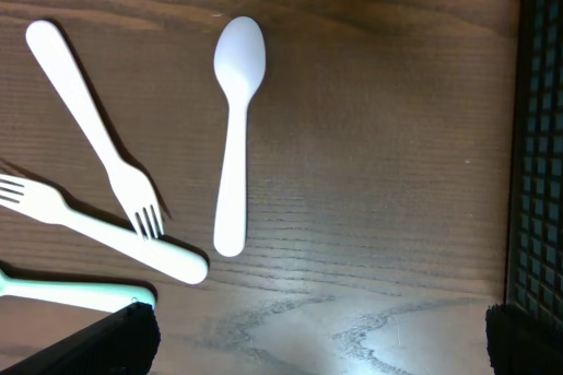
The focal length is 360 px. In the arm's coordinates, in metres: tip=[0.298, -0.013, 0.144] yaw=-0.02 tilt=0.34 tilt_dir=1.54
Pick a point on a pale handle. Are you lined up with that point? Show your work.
Pale handle: at (48, 47)
Where the gripper would land: (314, 220)
Offset right in the picture ≈ -0.174 m
Offset up in the picture ≈ 0.115 m
Picture right, in the arm's axes = (cos(yaw), sin(yaw)) = (cos(-0.02), sin(-0.02)) = (1.000, -0.020)
Picture up, in the arm's axes = (-sin(yaw), cos(yaw)) = (0.020, 1.000)
Move = offset right × picture right + offset up × picture up = -0.174 × (1.000, -0.020) + 0.115 × (0.020, 1.000) = (-0.172, 0.118) m
Goal = tip + move = (0.298, -0.013) + (-0.172, 0.118) = (0.126, 0.105) m
Length of the move = √((-0.172)² + 0.118²) = 0.209 m
Lined up (within 0.02 m)? 0.209 ≥ 0.02, so no
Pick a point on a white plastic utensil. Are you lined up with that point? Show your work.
White plastic utensil: at (131, 185)
Where the gripper would land: (314, 220)
Offset right in the picture ≈ -0.126 m
Offset up in the picture ≈ 0.024 m
Picture right, in the arm's axes = (cos(yaw), sin(yaw)) = (cos(-0.02), sin(-0.02)) = (1.000, -0.020)
Picture up, in the arm's axes = (-sin(yaw), cos(yaw)) = (0.020, 1.000)
Move = offset right × picture right + offset up × picture up = -0.126 × (1.000, -0.020) + 0.024 × (0.020, 1.000) = (-0.126, 0.027) m
Goal = tip + move = (0.298, -0.013) + (-0.126, 0.027) = (0.172, 0.014) m
Length of the move = √((-0.126)² + 0.027²) = 0.129 m
Lined up (within 0.02 m)? 0.129 ≥ 0.02, so no
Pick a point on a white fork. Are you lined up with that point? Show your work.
White fork: at (28, 197)
Where the gripper would land: (314, 220)
Offset right in the picture ≈ -0.199 m
Offset up in the picture ≈ 0.016 m
Picture right, in the arm's axes = (cos(yaw), sin(yaw)) = (cos(-0.02), sin(-0.02)) = (1.000, -0.020)
Picture up, in the arm's axes = (-sin(yaw), cos(yaw)) = (0.020, 1.000)
Move = offset right × picture right + offset up × picture up = -0.199 × (1.000, -0.020) + 0.016 × (0.020, 1.000) = (-0.199, 0.020) m
Goal = tip + move = (0.298, -0.013) + (-0.199, 0.020) = (0.099, 0.007) m
Length of the move = √((-0.199)² + 0.020²) = 0.200 m
Lined up (within 0.02 m)? 0.200 ≥ 0.02, so no
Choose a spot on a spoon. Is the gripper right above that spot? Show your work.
Spoon: at (104, 296)
Where the gripper would land: (314, 220)
Offset right in the picture ≈ -0.151 m
Offset up in the picture ≈ -0.056 m
Picture right, in the arm's axes = (cos(yaw), sin(yaw)) = (cos(-0.02), sin(-0.02)) = (1.000, -0.020)
Picture up, in the arm's axes = (-sin(yaw), cos(yaw)) = (0.020, 1.000)
Move = offset right × picture right + offset up × picture up = -0.151 × (1.000, -0.020) + (-0.056) × (0.020, 1.000) = (-0.152, -0.053) m
Goal = tip + move = (0.298, -0.013) + (-0.152, -0.053) = (0.146, -0.066) m
Length of the move = √((-0.152)² + (-0.053)²) = 0.161 m
Lined up (within 0.02 m)? 0.161 ≥ 0.02, so no
